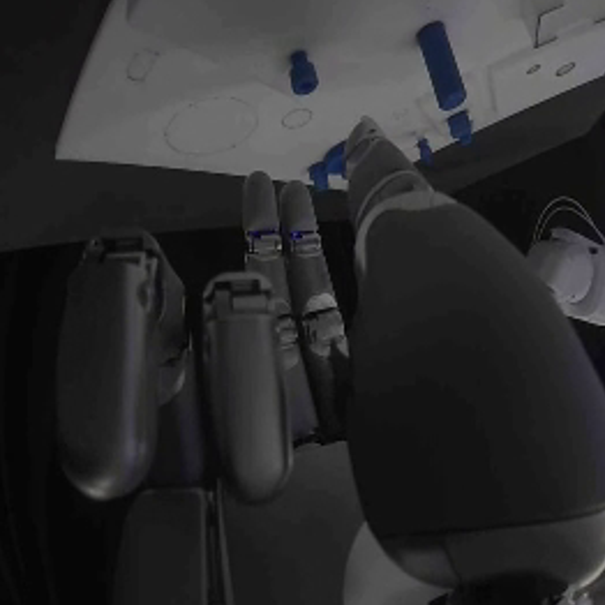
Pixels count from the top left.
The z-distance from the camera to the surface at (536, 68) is 18.4 cm.
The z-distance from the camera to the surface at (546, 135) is 42.5 cm.
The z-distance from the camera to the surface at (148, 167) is 21.0 cm.
